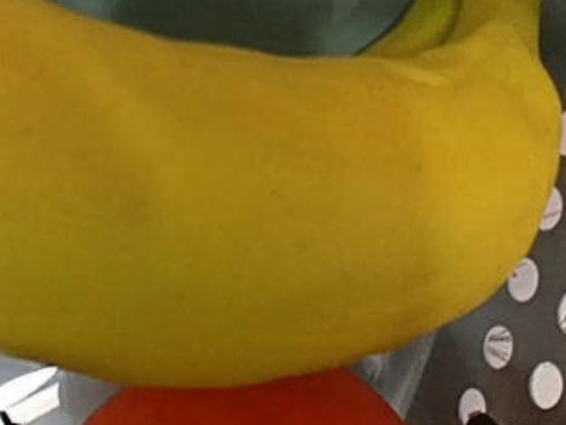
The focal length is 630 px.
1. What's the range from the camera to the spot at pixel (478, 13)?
3.2 in, roughly.
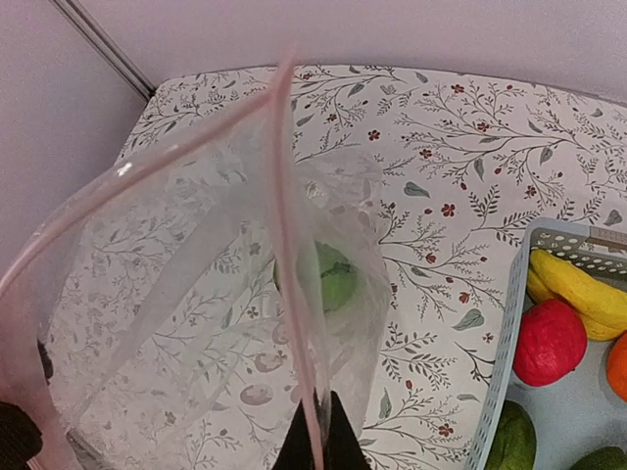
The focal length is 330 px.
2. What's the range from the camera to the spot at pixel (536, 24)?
12.2 in, roughly.
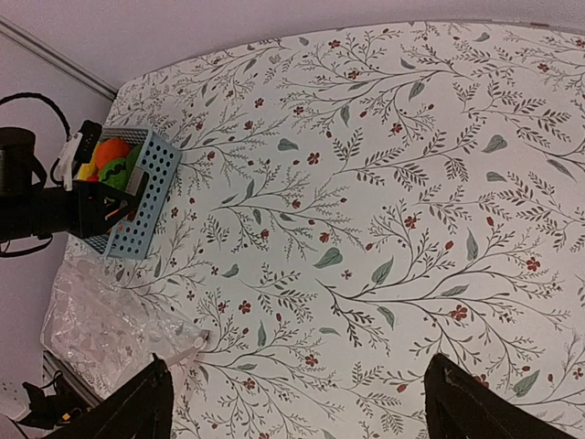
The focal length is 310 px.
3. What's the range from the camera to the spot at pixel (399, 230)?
12.3 in, roughly.
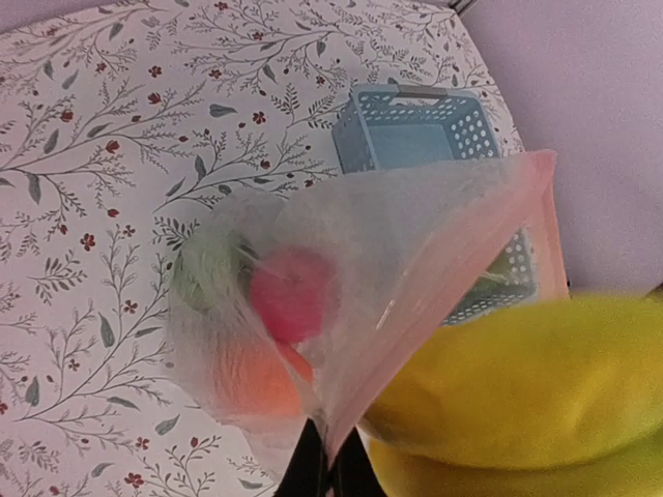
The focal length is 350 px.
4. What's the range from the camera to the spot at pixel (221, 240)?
13.4 in, roughly.
